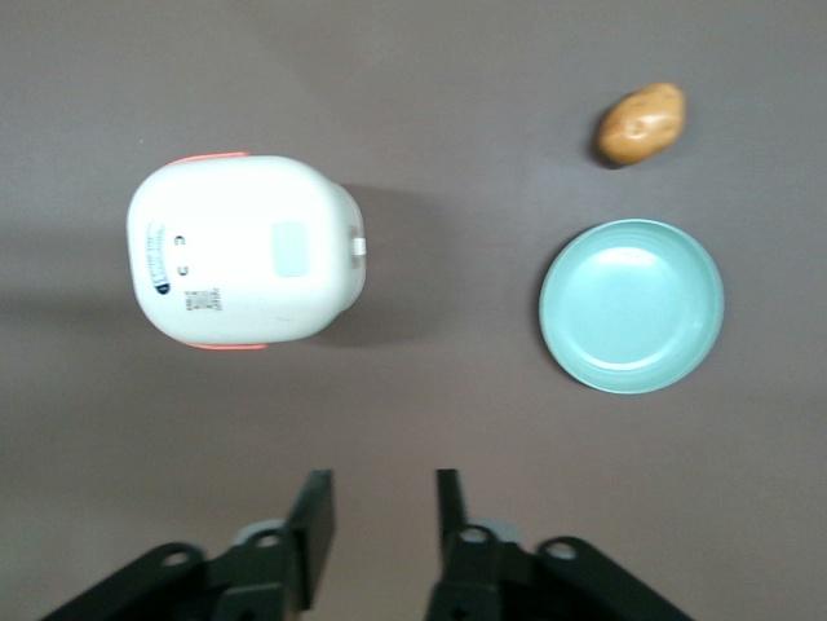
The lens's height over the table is 59 cm.
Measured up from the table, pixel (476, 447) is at 0 cm.
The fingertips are 44 cm off the table.
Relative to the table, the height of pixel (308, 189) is 18 cm.
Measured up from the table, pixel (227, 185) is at 18 cm.
